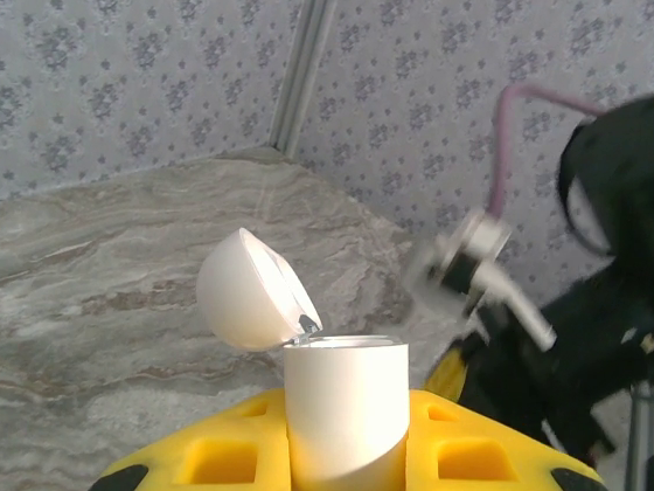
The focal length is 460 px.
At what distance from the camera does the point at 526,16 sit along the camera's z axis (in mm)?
635

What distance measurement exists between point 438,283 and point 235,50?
2.059 feet

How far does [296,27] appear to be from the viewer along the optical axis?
80.6 cm

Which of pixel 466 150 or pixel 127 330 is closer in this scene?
pixel 127 330

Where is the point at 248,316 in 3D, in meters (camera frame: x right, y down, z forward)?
(-0.013, 0.011, 0.075)

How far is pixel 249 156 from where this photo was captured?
2.689ft

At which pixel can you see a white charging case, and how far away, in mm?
[347, 416], 68 mm

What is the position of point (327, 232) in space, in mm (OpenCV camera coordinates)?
(1, -20, 687)

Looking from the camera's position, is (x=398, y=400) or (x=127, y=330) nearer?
(x=398, y=400)

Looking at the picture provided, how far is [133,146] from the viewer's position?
0.67m

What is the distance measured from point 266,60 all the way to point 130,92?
26.3 cm

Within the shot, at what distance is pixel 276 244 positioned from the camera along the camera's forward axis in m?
0.62

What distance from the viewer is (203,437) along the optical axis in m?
0.07

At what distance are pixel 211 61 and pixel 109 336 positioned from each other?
455mm

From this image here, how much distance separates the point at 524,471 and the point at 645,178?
15.8cm

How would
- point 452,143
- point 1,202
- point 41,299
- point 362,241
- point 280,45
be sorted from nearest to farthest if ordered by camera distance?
point 41,299
point 1,202
point 362,241
point 452,143
point 280,45

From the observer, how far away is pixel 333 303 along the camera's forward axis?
1.831 ft

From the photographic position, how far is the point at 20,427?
0.34 m
